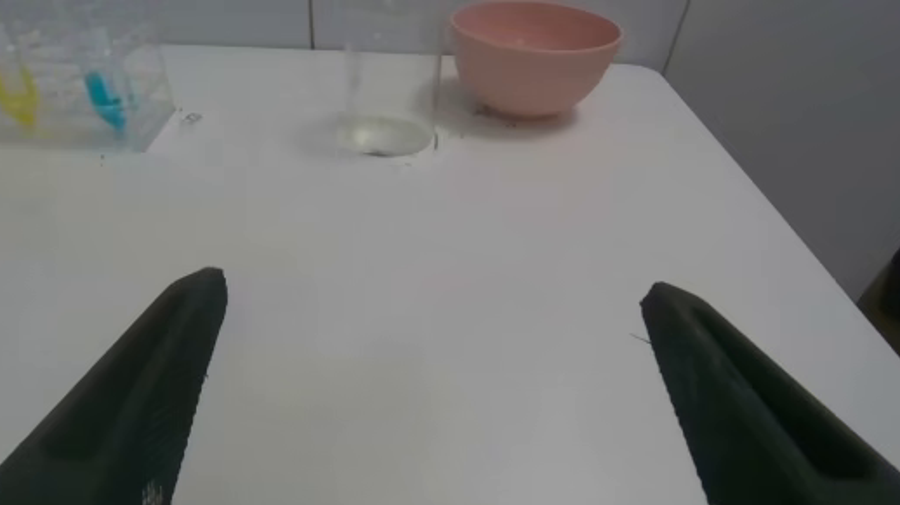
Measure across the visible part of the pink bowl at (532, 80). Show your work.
Actual size ≈ 12.6 cm
Opposite edges: (456, 59), (610, 59)
Size in the image = 610 − 456 = 154 px
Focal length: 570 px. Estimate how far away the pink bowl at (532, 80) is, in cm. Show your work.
Depth = focal length × actual size / size in the image = 570 × 12.6 / 154 = 46.6 cm
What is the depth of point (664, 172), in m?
0.453
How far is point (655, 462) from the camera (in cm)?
25.5
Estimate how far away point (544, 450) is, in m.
0.258
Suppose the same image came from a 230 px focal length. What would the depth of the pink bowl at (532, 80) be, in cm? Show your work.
Depth = focal length × actual size / size in the image = 230 × 12.6 / 154 = 18.8 cm
